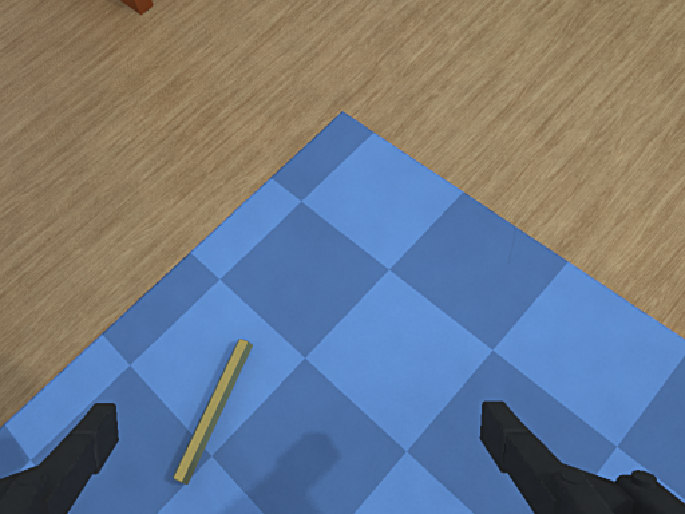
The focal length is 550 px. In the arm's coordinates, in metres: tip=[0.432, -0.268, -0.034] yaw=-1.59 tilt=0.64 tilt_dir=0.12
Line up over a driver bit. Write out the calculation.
Driver bit: at (212, 412)
Where the gripper would land, going straight down: (314, 446)
Offset right in the picture ≈ -0.040 m
Offset up in the picture ≈ 0.012 m
Picture right, in the arm's axes = (cos(yaw), sin(yaw)) = (cos(-1.59), sin(-1.59)) = (-0.019, -1.000)
Picture up, in the arm's axes = (-sin(yaw), cos(yaw)) = (1.000, -0.019)
Move = offset right × picture right + offset up × picture up = -0.040 × (-0.019, -1.000) + 0.012 × (1.000, -0.019) = (0.013, 0.040) m
Goal = tip + move = (0.432, -0.268) + (0.013, 0.040) = (0.445, -0.228) m
Distance to move = √(0.013² + 0.040²) = 0.042 m
Lined up before the move (within 0.02 m)? 0.042 ≥ 0.02, so no
